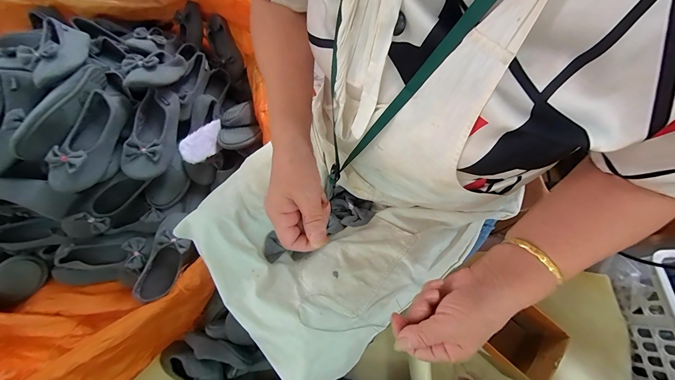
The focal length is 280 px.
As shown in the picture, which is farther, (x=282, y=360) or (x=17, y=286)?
(x=17, y=286)

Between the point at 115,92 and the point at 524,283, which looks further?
the point at 115,92

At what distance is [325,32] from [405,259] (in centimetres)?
29.4

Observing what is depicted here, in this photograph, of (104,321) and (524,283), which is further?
(104,321)

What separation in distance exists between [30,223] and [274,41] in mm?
838

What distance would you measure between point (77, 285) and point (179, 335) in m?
0.336

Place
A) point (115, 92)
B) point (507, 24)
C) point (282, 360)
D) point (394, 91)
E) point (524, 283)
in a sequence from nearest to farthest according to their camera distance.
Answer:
point (507, 24)
point (394, 91)
point (524, 283)
point (282, 360)
point (115, 92)

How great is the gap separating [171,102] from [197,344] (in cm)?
56.6

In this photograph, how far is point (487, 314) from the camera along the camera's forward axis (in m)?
0.264

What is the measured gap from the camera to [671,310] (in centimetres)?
53.1

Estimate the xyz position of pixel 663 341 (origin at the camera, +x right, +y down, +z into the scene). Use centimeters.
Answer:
(63.7, 29.6, 55.7)

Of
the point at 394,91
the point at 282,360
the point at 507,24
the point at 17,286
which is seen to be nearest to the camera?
the point at 507,24

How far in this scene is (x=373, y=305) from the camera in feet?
1.256

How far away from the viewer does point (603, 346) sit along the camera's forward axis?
0.644 metres

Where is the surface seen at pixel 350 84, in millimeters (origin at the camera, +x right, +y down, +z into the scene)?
(12, -94, 255)

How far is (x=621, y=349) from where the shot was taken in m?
0.620

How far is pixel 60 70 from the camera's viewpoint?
598mm

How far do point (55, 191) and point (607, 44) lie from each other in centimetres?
84.7

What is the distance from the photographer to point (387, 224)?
16.75 inches

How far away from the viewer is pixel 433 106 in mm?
214

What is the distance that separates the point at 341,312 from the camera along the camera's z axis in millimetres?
374

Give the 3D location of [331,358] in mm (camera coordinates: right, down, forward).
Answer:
(-8, 223, 376)

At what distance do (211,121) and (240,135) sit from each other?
0.082 m
